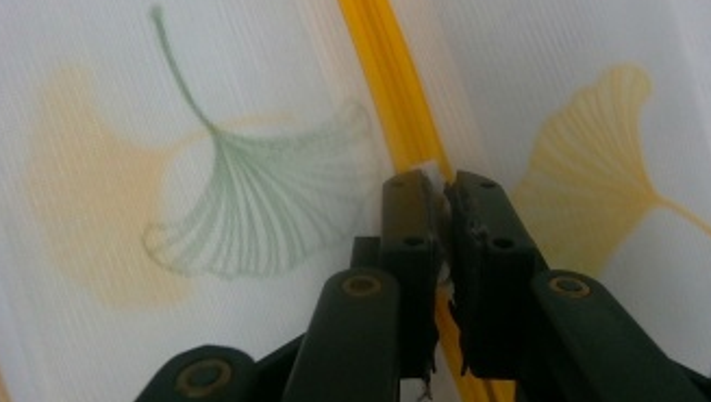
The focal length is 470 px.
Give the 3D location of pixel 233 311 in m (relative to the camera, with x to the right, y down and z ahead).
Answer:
(-0.029, 0.027, 0.118)

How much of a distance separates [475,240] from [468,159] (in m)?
0.028

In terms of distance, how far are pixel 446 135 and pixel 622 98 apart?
0.054 m

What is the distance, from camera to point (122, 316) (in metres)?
0.118

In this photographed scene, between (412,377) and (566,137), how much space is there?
0.075m

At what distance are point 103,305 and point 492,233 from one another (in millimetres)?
95

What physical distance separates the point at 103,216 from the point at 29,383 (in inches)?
1.70

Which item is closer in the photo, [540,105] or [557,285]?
[557,285]

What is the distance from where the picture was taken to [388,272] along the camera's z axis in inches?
2.94

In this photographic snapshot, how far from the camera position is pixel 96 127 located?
4.57 inches

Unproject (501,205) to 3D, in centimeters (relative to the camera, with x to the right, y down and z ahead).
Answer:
(2.6, 0.1, 8.3)

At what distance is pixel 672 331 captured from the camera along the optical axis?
0.383ft

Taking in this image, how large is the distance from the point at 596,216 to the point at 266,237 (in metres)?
0.084

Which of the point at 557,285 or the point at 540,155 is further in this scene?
the point at 540,155

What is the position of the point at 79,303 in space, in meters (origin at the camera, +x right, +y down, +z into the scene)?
(-0.065, 0.024, 0.118)

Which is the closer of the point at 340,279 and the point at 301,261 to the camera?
the point at 340,279

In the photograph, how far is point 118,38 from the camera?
115 millimetres

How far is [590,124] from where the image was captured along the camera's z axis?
0.382ft

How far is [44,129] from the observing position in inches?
4.57

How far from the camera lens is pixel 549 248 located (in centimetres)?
10.3

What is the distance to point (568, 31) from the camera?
11.6 centimetres
